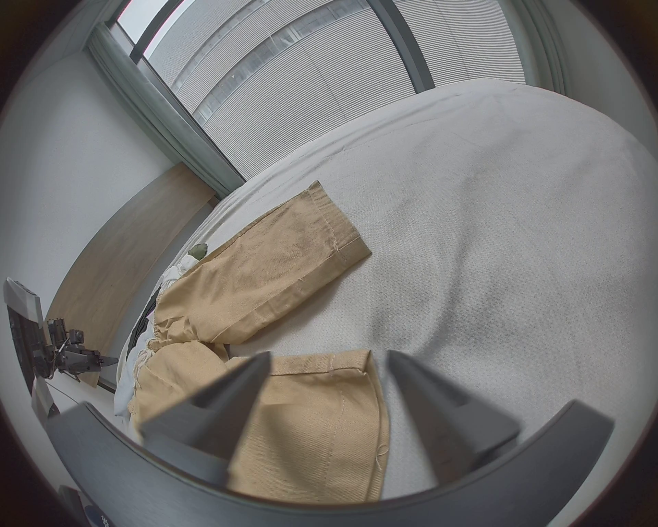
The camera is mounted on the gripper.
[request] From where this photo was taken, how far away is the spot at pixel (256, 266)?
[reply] 8 inches
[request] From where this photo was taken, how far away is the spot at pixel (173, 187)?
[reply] 36 inches
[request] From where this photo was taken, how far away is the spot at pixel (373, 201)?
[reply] 7 inches
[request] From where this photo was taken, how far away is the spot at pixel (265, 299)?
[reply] 5 inches
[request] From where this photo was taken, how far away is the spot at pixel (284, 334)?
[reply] 5 inches
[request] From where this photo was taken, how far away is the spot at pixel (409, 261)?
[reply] 4 inches
